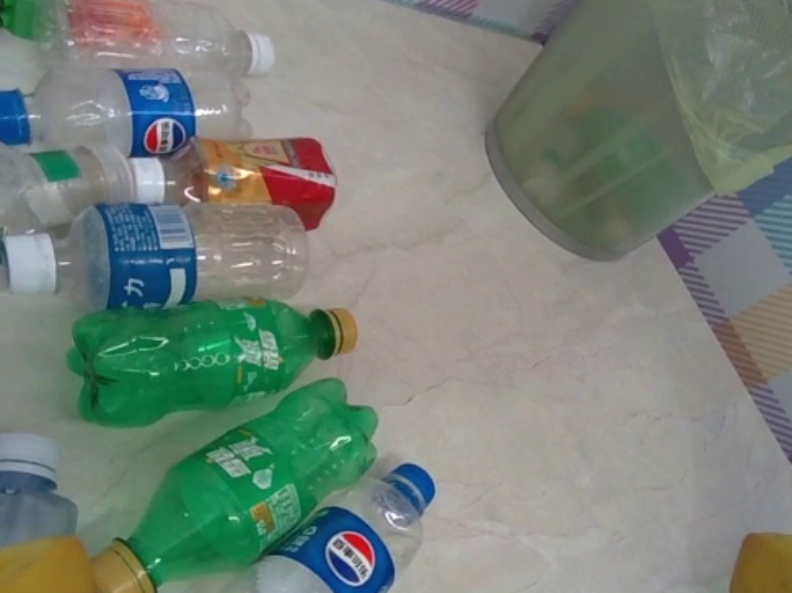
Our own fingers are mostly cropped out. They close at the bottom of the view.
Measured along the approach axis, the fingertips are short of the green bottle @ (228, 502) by 160 millimetres.
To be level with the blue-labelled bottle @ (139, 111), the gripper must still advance 341 millimetres.
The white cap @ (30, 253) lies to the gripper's left.
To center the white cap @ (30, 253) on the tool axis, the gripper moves 187 millimetres to the left and 32 millimetres down.
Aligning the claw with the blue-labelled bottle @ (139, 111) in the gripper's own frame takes 163 millimetres to the left and 22 millimetres up.
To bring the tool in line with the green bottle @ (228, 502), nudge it left.
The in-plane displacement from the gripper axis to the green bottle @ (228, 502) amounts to 81 millimetres to the left and 127 millimetres down.
